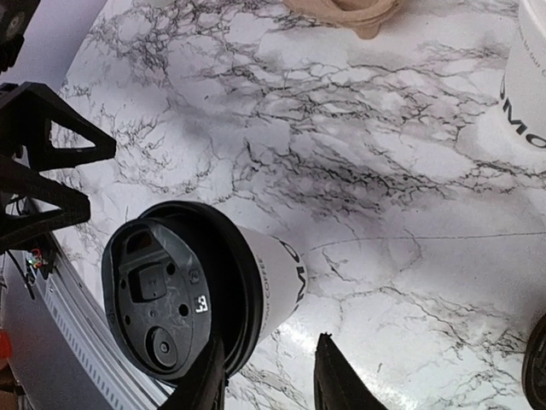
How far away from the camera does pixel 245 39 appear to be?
26.9 cm

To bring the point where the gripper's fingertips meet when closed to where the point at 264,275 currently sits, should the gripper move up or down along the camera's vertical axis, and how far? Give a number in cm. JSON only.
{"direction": "up", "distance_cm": 2.1}

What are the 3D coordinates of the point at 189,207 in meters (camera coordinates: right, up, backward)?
(-0.033, -0.002, -0.123)

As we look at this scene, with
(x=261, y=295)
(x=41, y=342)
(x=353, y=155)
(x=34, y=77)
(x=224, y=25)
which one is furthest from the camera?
(x=34, y=77)

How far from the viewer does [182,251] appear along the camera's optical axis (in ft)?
0.347

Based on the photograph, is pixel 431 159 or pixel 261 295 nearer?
pixel 261 295

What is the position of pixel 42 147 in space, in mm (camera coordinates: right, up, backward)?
(-164, 40, -170)

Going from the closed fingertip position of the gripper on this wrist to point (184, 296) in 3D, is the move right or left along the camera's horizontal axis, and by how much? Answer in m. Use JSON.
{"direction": "left", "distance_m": 0.032}

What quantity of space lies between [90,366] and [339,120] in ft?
1.413

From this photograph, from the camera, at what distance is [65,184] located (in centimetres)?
39.6

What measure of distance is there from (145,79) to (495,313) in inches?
16.80

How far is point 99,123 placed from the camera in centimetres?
36.9

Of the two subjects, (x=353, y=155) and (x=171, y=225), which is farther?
(x=353, y=155)

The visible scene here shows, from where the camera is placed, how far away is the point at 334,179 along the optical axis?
0.690 feet

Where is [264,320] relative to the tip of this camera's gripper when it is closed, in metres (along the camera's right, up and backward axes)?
(-0.002, 0.004, -0.019)

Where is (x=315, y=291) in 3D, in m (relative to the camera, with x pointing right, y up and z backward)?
(0.035, -0.064, -0.204)

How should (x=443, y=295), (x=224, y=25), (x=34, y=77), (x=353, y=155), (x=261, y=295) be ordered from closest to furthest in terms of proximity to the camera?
(x=261, y=295) → (x=443, y=295) → (x=353, y=155) → (x=224, y=25) → (x=34, y=77)

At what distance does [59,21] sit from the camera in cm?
44.2

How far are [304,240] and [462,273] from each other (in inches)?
4.58

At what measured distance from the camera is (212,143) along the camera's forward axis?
26.5cm

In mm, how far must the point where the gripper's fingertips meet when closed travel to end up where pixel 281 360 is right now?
134

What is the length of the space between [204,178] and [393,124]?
16.7cm

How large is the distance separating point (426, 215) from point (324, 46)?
16.3cm

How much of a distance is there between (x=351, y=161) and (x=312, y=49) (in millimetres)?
109

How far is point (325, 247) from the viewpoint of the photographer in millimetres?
206

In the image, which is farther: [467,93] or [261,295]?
[467,93]

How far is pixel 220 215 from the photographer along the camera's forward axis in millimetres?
122
